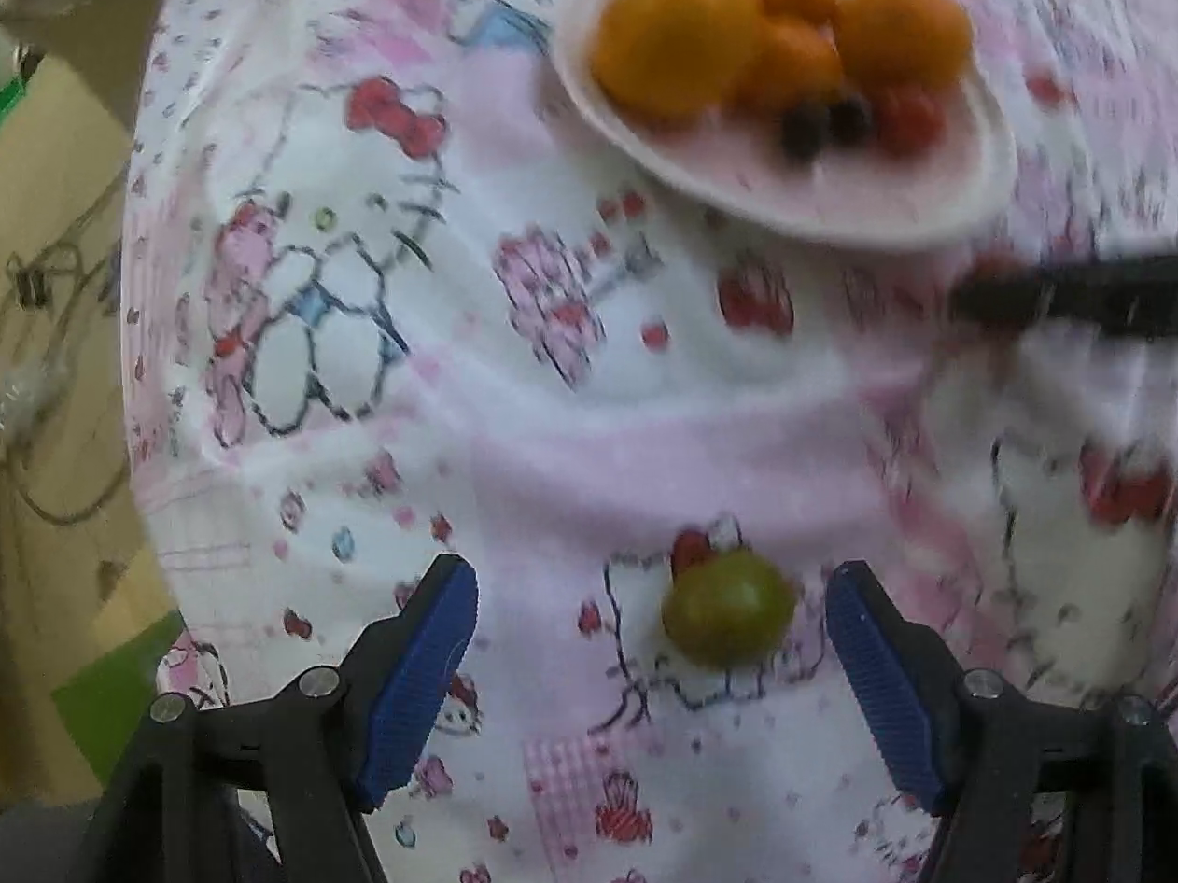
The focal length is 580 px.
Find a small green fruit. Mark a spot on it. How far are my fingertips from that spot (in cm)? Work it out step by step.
Where the fingertips would meet: pixel (648, 567), depth ≈ 13.1 cm
Small green fruit: pixel (728, 608), depth ≈ 13.0 cm
Ahead = object depth − fingertip depth = 13.0 − 13.1 = -0.1 cm
Right of the fingertips ≈ 1.9 cm
Down from the fingertips ≈ 1.0 cm
Total distance = √(ahead² + right² + down²) = √((-0.1)² + 1.9² + 1.0²) = 2.1 cm
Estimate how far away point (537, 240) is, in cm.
17.2
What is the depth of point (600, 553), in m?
0.15
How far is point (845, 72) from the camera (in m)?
0.21
